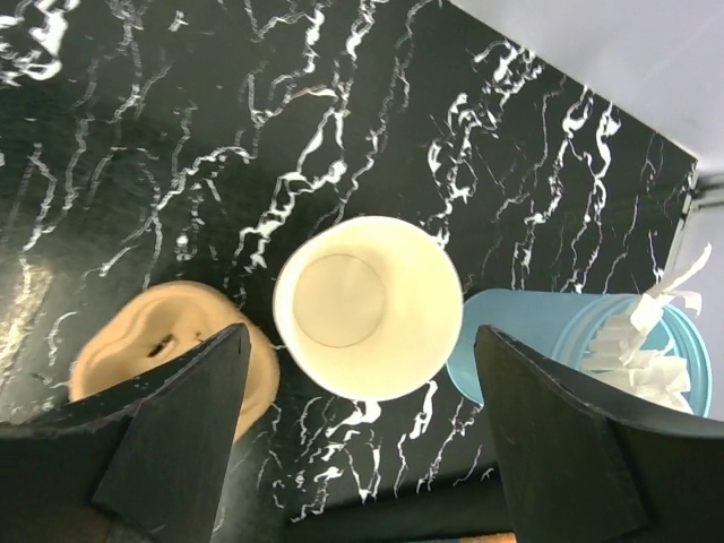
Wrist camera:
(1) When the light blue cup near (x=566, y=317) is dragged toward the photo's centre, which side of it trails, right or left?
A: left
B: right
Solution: B
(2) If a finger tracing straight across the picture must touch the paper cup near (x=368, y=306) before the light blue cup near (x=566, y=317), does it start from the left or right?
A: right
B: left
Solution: B
